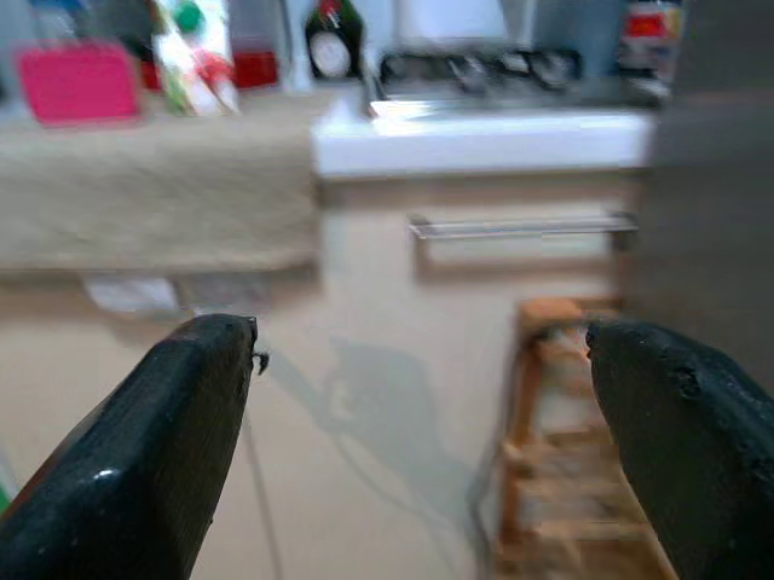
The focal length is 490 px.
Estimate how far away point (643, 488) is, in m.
0.082
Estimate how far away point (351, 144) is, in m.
0.390
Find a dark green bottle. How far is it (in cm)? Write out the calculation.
Pixel: (334, 24)
Edge pixels: (306, 39), (363, 39)
Span in pixels = 363 − 306 = 57 px
Real span ≈ 8.9 cm
Distance from the camera = focal length × real span / span in pixels = 490 × 8.9 / 57 = 76.5 cm
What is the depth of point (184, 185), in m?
0.387
